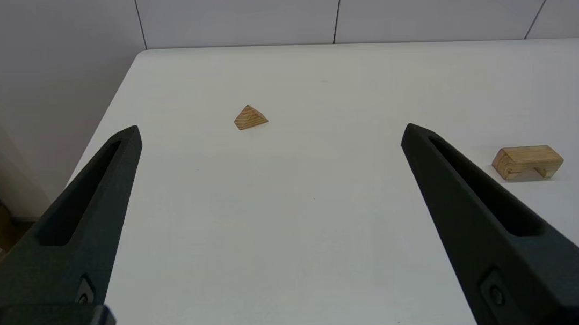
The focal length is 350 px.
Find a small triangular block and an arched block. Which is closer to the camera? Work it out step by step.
Small triangular block: at (250, 117), depth ≈ 53.0 cm
Arched block: at (528, 160), depth ≈ 40.7 cm
Compare the depths: 40.7 < 53.0
Closer to the camera: arched block
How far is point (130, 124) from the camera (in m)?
0.530
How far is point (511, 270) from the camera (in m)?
0.071
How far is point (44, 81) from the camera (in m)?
0.798
